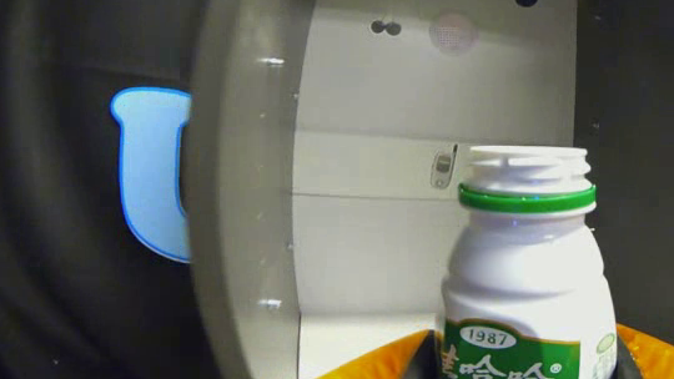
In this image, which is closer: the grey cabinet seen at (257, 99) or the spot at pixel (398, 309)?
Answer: grey cabinet seen at (257, 99)
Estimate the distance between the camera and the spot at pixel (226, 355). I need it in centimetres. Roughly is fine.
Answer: 16
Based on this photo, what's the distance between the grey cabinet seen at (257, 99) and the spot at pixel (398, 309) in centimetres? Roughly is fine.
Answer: 37
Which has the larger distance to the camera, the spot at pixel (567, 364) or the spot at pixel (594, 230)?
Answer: spot at pixel (594, 230)
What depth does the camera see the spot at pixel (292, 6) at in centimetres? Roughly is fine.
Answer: 26
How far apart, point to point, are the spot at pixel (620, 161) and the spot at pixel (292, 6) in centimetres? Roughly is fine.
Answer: 38
